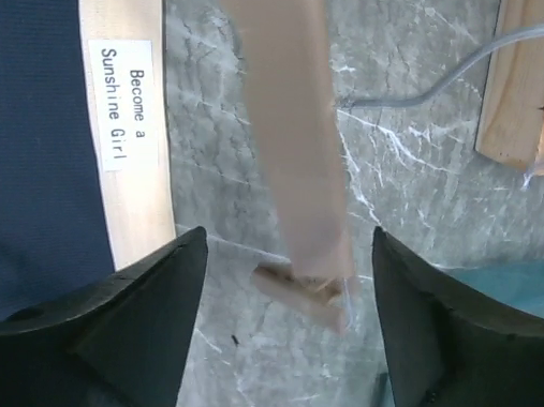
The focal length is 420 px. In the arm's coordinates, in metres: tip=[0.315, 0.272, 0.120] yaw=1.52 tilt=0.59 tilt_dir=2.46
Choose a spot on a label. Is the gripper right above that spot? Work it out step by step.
Label: pixel (127, 104)
Spot straight below the gripper: (225, 149)
Error right in the image ≈ -0.048 m
Error up in the image ≈ 0.032 m
Image right, in the arm's axes = (cos(yaw), sin(yaw)) = (cos(1.52), sin(1.52)) = (0.051, 0.999)
Image up, in the arm's axes = (-sin(yaw), cos(yaw)) = (-0.999, 0.051)
Move = error right * image right + error up * image up = -0.048 * (0.051, 0.999) + 0.032 * (-0.999, 0.051) = (-0.034, -0.046) m
Target = tip + move = (0.315, 0.272) + (-0.034, -0.046) = (0.281, 0.226) m
Length of the move = sqrt((-0.034)^2 + (-0.046)^2) = 0.057 m
Lined up (within 0.02 m)? 0.057 >= 0.02, so no
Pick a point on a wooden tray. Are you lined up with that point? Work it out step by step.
Wooden tray: pixel (522, 93)
Spot straight below the gripper: (225, 149)
Error right in the image ≈ 0.182 m
Error up in the image ≈ 0.024 m
Image right, in the arm's axes = (cos(yaw), sin(yaw)) = (cos(1.52), sin(1.52)) = (0.051, 0.999)
Image up, in the arm's axes = (-sin(yaw), cos(yaw)) = (-0.999, 0.051)
Move = error right * image right + error up * image up = 0.182 * (0.051, 0.999) + 0.024 * (-0.999, 0.051) = (-0.015, 0.183) m
Target = tip + move = (0.315, 0.272) + (-0.015, 0.183) = (0.300, 0.455) m
Length of the move = sqrt((-0.015)^2 + 0.183^2) = 0.184 m
Lined up (within 0.02 m)? 0.184 >= 0.02, so no
